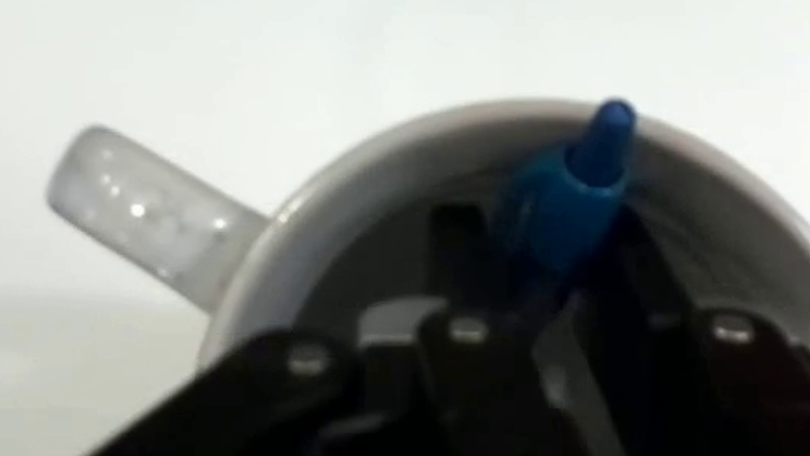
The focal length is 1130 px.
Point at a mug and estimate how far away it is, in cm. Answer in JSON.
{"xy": [287, 247], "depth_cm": 14.4}
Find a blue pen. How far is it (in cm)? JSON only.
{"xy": [559, 206], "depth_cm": 14.6}
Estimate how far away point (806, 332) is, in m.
0.15
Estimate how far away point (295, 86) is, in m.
0.27
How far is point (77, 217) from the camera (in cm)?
16.3
